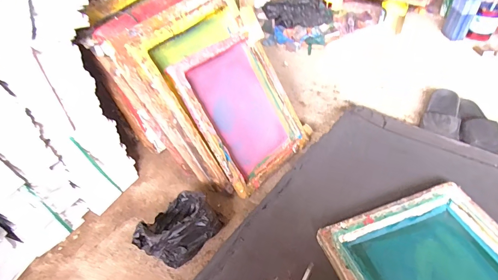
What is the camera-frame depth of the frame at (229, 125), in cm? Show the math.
Edges: (204, 48), (275, 169)
True size across the line of sight ≈ 38.6 cm
Size in the image = √((275 - 204)² + (169 - 48)²) = 140 px
Focal length ≈ 310 px
Depth = focal length · true size / size in the image = 310 · 38.6 / 140 = 85.5 cm
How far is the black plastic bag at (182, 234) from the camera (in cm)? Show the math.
Edges: (135, 245), (204, 195)
True size across the line of sight ≈ 20.7 cm
Size in the image = √((204 - 135)² + (245 - 195)²) = 85 px
Depth = focal length · true size / size in the image = 310 · 20.7 / 85 = 75.5 cm
